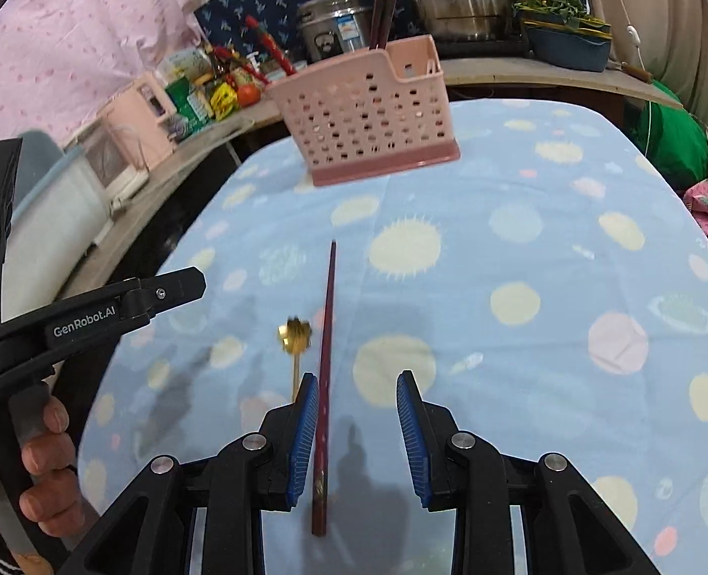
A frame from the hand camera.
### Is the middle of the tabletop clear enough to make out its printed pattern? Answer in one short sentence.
Yes, the printed pattern on the middle of the tabletop is clear enough to make out.

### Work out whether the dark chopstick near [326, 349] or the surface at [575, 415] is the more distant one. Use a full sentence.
Of the dark chopstick near [326, 349] and the surface at [575, 415], the more remote from the camera is the dark chopstick near [326, 349].

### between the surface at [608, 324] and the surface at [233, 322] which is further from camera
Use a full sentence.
Of the pair the surface at [608, 324] and the surface at [233, 322], the one farther out is the surface at [233, 322].

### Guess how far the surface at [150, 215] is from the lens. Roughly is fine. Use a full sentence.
The camera is separated from the surface at [150, 215] by 43 cm.

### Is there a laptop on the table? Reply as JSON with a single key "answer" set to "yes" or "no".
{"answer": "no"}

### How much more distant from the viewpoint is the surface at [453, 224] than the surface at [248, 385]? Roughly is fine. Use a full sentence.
Relative to the camera, the surface at [453, 224] is deeper than the surface at [248, 385] by 4 cm.

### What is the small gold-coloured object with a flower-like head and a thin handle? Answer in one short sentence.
It looks like a small gold spoon with a flower-shaped head.

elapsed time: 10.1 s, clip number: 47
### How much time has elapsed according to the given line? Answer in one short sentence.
The elapsed time is 10.1 s.

